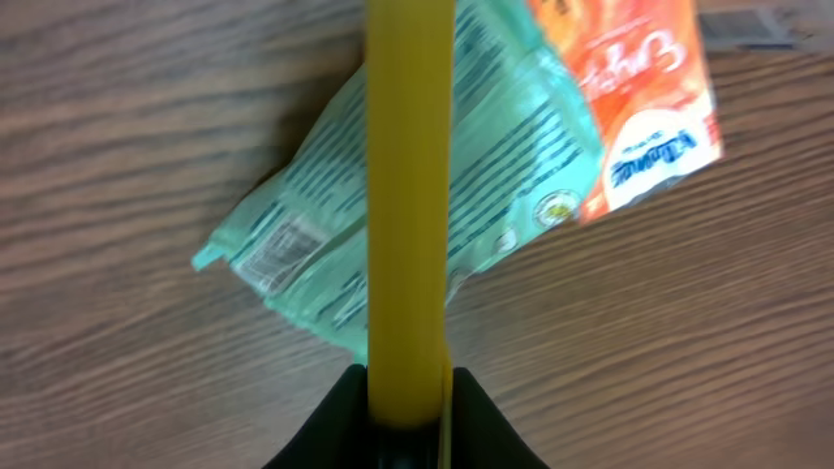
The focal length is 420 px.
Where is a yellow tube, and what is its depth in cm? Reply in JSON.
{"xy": [409, 24], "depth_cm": 5.9}
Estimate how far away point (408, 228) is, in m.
0.066
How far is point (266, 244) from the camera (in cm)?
13.1
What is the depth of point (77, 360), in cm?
15.4
